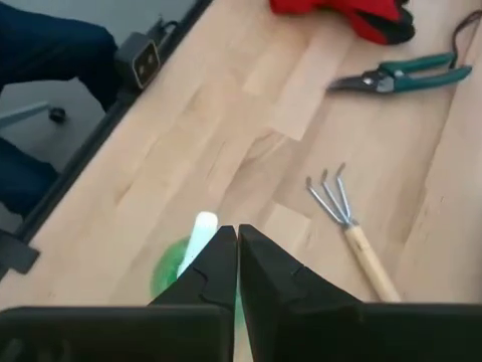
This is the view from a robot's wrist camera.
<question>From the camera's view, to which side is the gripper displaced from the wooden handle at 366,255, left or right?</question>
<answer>left</answer>
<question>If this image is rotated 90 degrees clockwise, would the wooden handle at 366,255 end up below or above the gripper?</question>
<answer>below</answer>
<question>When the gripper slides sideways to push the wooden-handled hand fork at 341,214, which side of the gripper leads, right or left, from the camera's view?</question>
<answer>right</answer>
